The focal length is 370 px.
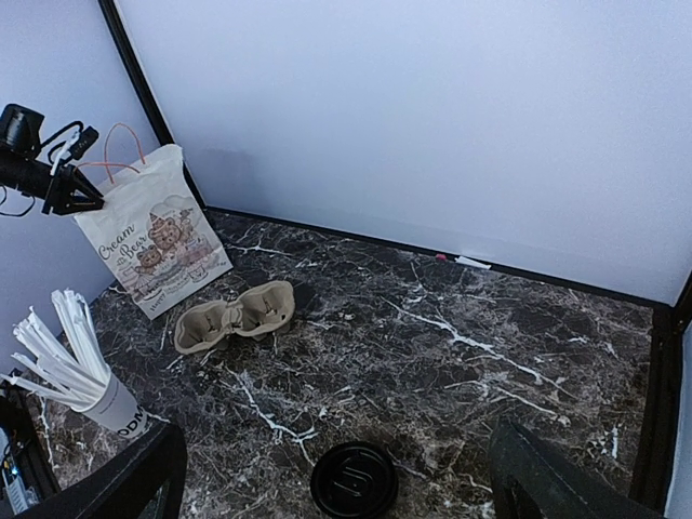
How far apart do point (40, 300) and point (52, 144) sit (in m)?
0.393

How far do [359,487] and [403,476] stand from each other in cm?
5.9

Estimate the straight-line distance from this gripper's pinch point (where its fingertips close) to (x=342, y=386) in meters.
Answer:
0.402

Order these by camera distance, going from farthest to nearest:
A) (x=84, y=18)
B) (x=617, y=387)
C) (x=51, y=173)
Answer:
1. (x=84, y=18)
2. (x=51, y=173)
3. (x=617, y=387)

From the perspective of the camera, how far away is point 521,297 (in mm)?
506

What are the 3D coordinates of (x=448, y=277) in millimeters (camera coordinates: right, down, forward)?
(181, 28, 579)

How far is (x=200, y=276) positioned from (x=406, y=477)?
540 mm

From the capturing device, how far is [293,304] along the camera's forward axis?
1.841 feet

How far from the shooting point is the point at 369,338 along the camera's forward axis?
1.738 ft

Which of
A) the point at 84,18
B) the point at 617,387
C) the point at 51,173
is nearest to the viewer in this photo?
the point at 617,387

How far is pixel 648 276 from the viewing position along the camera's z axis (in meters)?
0.424

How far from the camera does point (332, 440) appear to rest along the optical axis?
16.58 inches

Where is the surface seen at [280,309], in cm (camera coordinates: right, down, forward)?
(-9.2, 8.3, 61.1)

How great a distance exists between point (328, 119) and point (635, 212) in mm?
509

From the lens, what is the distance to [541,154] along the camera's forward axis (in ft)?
1.424

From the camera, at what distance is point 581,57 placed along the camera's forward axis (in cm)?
32.1

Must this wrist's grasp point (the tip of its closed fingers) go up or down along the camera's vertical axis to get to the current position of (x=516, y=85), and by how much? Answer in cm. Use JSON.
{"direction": "up", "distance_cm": 27.2}

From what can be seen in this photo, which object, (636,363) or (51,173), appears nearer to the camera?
(636,363)

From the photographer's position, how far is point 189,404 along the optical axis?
509mm

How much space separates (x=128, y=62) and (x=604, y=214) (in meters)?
1.093

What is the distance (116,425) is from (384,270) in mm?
504

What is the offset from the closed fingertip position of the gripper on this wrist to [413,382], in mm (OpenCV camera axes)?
(100, 106, 362)

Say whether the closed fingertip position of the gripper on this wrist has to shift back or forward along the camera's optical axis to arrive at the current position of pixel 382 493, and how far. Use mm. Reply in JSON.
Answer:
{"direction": "forward", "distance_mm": 218}

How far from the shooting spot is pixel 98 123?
781 millimetres

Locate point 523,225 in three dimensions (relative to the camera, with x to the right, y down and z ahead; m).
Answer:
(0.290, -0.054, 0.520)

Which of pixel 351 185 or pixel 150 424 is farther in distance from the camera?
pixel 351 185

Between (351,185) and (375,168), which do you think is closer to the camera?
(375,168)
